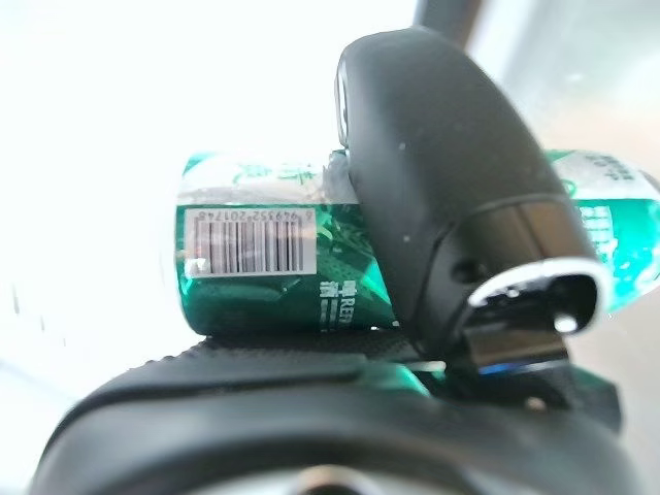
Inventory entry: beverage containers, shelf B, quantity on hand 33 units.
Input: What distance is there between the can at pixel column 278, row 257 and the surface at column 223, row 225 in centimetres? Tell me briefly.
Output: Best guess: 1.4 cm.
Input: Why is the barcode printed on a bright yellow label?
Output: The barcode isn't on a yellow label; its background is whitish or pale pink.
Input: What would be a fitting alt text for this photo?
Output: A shiny green and silver drink container lies on its side behind a black gripper finger.
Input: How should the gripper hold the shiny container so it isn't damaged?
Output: Gently, without squeezing hard enough to dent it.
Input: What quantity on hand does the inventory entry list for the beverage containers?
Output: 33 units
